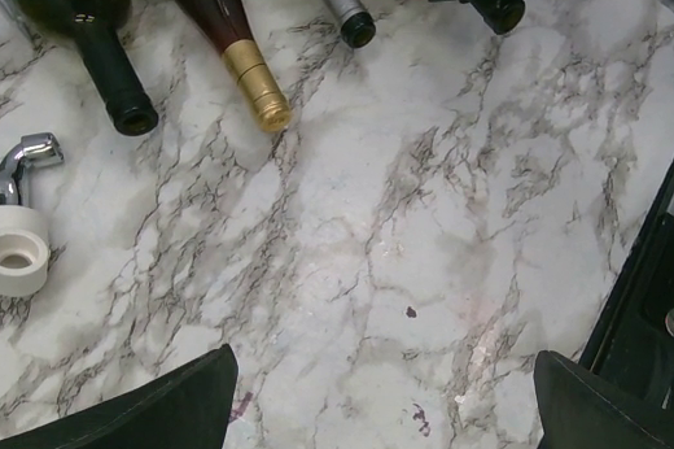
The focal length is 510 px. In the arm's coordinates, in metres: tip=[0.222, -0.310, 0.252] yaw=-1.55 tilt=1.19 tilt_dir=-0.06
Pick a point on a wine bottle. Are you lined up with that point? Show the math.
Wine bottle: pixel (344, 5)
Spot straight below the gripper: (334, 419)
Error right in the picture ≈ -0.010 m
Error up in the picture ≈ 0.311 m
Picture right, in the arm's axes = (cos(yaw), sin(yaw)) = (cos(-1.55), sin(-1.55)) = (0.021, -1.000)
Picture up, in the arm's axes = (-sin(yaw), cos(yaw)) = (1.000, 0.021)
Move = error right × picture right + error up × picture up = -0.010 × (0.021, -1.000) + 0.311 × (1.000, 0.021) = (0.311, 0.017) m
Target = tip + move = (0.222, -0.310) + (0.311, 0.017) = (0.533, -0.293) m
Length of the move = √(0.311² + 0.017²) = 0.311 m
Lined up (within 0.02 m)? 0.311 ≥ 0.02, so no
